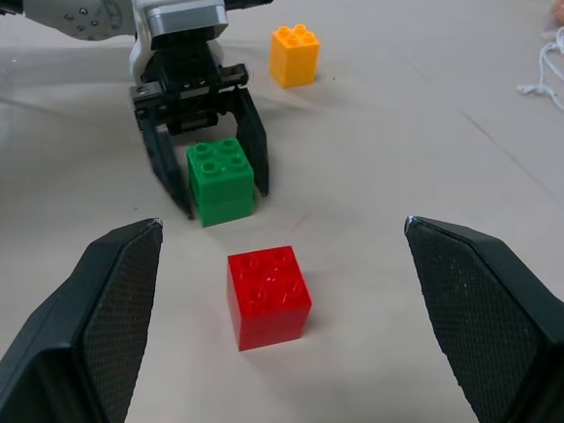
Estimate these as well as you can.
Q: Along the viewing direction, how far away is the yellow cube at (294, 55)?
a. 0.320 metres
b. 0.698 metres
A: a. 0.320 metres
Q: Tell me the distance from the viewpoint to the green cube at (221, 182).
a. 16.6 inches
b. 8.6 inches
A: b. 8.6 inches
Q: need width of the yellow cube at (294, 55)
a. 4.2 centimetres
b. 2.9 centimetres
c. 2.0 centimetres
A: a. 4.2 centimetres
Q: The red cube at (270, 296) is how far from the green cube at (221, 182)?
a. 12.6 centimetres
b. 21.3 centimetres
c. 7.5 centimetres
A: c. 7.5 centimetres
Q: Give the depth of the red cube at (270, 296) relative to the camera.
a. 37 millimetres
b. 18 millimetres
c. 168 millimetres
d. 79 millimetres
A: c. 168 millimetres
